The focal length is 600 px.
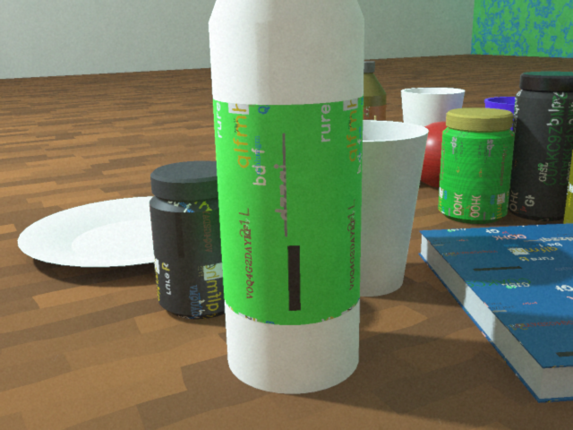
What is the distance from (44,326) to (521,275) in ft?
1.04

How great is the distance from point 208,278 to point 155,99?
1.34 metres

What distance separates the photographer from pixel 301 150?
0.896 ft

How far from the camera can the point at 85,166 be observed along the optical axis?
849 millimetres

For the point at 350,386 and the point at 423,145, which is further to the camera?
the point at 423,145

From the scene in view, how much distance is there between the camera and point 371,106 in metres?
0.78

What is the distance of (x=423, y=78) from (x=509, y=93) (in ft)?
1.77

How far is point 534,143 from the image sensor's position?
55.1 cm

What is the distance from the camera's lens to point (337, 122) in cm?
27.6

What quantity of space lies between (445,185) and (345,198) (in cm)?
30.9

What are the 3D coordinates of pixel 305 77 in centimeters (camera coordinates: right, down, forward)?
(0.9, -6.1, 26.4)

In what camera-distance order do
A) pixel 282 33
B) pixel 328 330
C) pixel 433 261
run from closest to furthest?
1. pixel 282 33
2. pixel 328 330
3. pixel 433 261

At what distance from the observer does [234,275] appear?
12.09 inches

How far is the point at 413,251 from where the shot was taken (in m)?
0.50

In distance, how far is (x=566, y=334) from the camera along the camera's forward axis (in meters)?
0.32

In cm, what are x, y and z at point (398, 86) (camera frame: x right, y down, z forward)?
(34.9, -39.9, 184.7)

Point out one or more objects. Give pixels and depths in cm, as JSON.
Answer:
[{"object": "jar", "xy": [476, 165], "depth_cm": 54.6}]

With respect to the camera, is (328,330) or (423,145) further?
(423,145)
